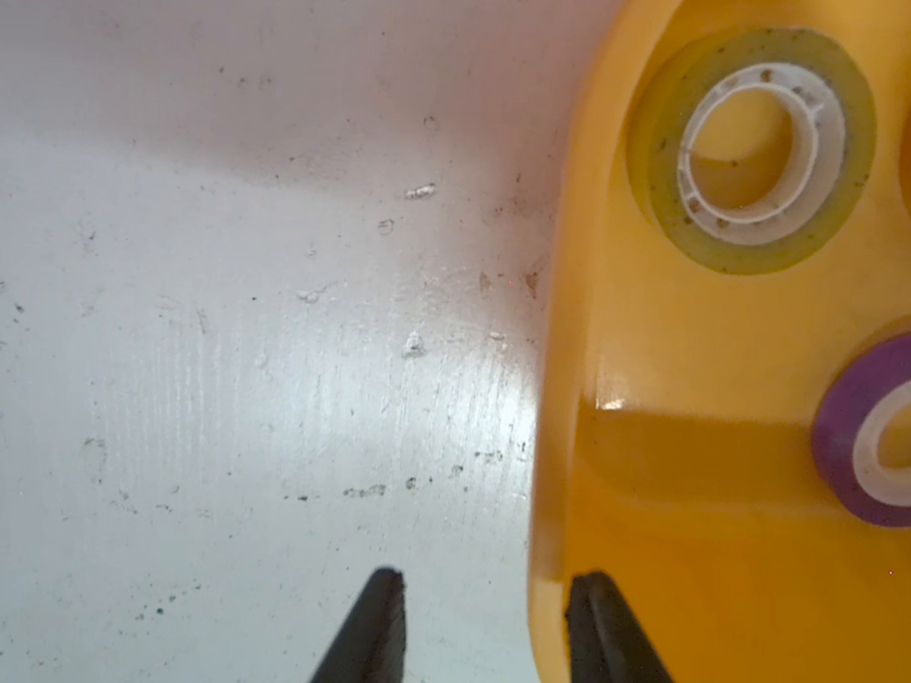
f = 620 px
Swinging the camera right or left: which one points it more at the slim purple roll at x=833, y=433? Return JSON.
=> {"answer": "right"}
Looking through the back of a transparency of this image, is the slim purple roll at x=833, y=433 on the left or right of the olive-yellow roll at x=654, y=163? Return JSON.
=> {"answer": "left"}
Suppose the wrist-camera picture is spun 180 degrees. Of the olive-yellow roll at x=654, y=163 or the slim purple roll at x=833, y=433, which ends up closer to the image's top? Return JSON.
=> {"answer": "the slim purple roll"}
